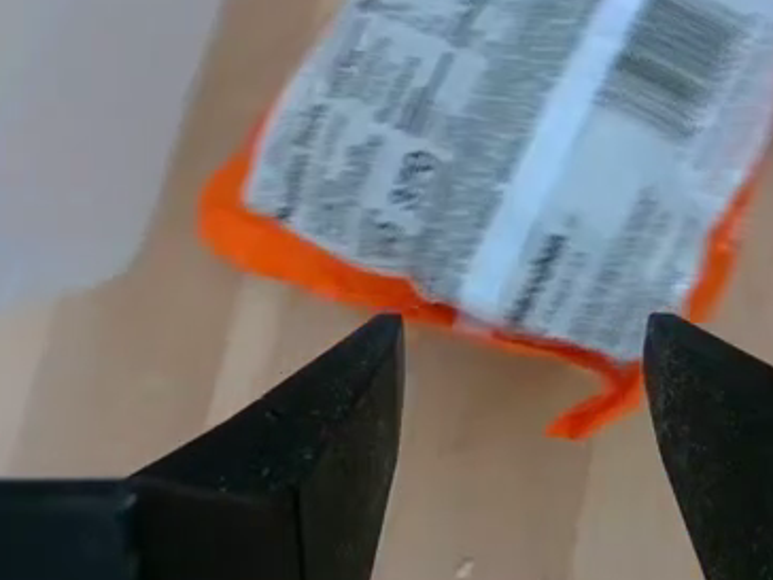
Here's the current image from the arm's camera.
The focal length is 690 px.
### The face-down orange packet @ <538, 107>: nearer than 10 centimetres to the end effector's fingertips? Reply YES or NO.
YES.

